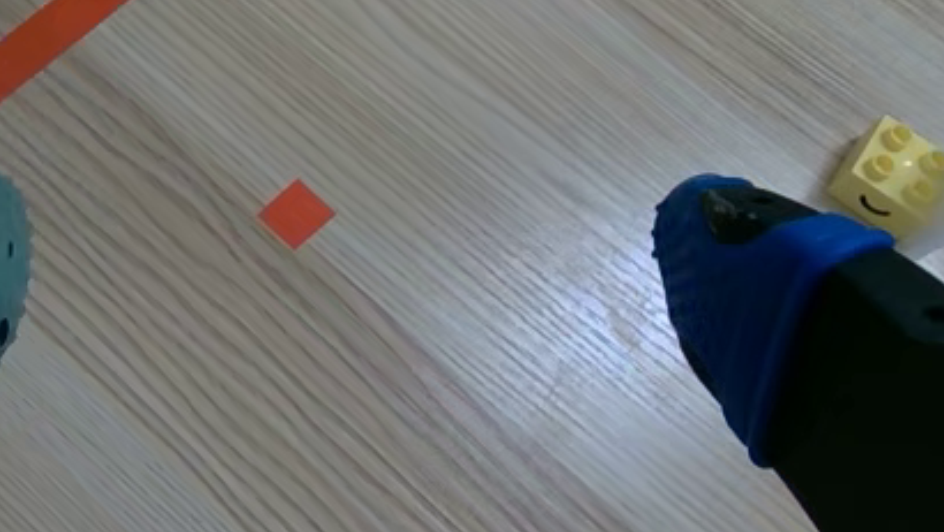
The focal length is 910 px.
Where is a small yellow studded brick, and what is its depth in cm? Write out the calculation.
Position in the image: (889, 183)
Edge pixels: (852, 152), (933, 205)
Size in pixels = √((933 - 852)² + (205 - 152)²) = 97 px
Physical size ≈ 3.5 cm
Depth = focal length · physical size / size in pixels = 910 · 3.5 / 97 = 32.8 cm
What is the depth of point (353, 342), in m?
0.307
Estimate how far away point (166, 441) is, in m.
0.286
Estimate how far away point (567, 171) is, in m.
0.344
